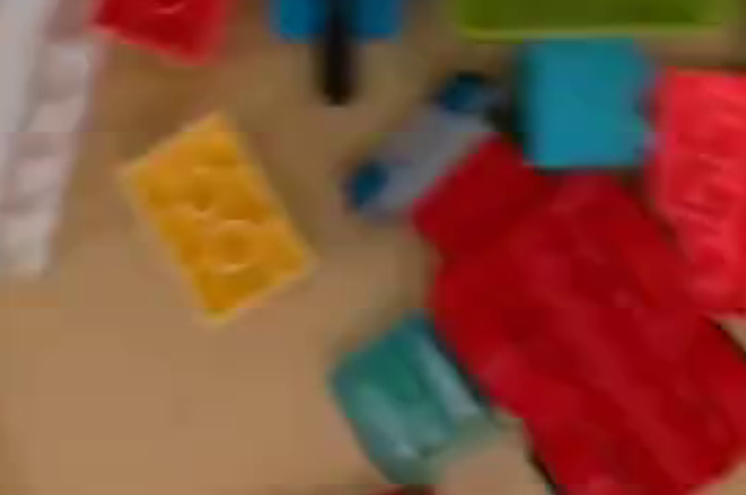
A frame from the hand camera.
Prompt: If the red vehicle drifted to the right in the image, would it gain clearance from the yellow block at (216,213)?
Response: yes

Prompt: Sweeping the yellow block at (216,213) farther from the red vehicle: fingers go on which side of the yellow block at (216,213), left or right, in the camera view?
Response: right

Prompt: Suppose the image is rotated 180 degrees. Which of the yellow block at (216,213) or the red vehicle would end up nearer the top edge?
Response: the red vehicle

